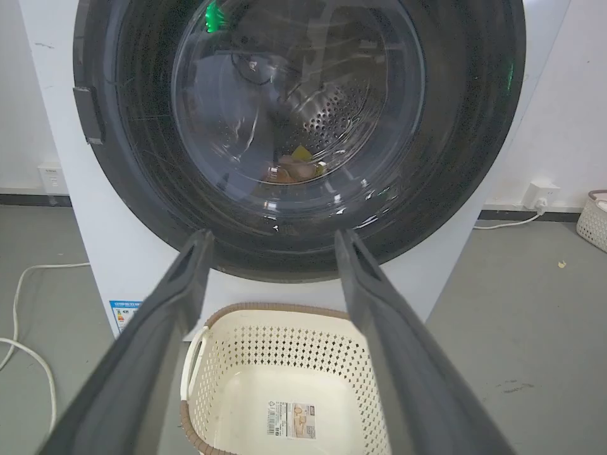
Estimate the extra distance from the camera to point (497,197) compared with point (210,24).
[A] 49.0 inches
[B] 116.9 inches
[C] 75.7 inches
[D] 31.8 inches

D

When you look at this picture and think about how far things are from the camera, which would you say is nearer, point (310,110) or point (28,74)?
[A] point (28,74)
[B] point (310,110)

B

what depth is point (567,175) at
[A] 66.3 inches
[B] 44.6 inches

B

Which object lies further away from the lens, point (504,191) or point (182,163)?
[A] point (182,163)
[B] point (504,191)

B

